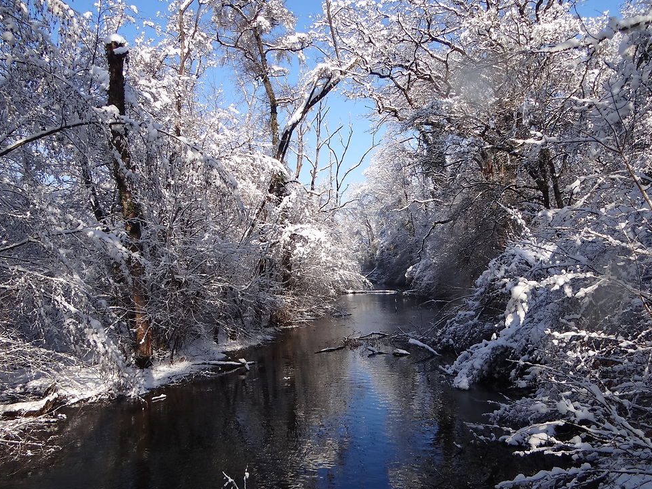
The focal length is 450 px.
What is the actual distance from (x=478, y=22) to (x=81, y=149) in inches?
318

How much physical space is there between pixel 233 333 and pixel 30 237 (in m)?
7.83

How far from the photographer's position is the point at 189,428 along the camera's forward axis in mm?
7410

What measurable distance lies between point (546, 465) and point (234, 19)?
55.7ft

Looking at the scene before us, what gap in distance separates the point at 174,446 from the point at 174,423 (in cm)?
96

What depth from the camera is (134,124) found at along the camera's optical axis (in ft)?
25.2

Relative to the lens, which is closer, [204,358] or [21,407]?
[21,407]

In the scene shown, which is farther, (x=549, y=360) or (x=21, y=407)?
(x=21, y=407)

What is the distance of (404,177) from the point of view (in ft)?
80.1

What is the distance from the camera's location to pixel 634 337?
4617 millimetres

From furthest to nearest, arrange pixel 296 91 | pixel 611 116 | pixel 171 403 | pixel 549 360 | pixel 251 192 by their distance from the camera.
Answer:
pixel 296 91
pixel 251 192
pixel 171 403
pixel 549 360
pixel 611 116

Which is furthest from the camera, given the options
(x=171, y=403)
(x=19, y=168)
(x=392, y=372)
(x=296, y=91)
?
(x=296, y=91)

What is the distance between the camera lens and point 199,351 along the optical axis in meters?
12.3

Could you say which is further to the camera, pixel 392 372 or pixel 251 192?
pixel 251 192

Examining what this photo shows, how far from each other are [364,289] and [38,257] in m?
19.0

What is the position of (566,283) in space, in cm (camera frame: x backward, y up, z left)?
(-456, -40, -245)

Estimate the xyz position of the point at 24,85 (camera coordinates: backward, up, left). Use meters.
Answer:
(-5.68, 2.00, 3.79)

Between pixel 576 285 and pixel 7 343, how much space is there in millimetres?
7601

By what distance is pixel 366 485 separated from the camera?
17.9 feet

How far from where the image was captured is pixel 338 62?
1565cm

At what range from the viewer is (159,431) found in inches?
286

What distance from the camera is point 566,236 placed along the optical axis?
471cm

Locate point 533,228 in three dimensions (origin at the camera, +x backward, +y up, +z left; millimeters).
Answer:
(-7985, 281, -3684)
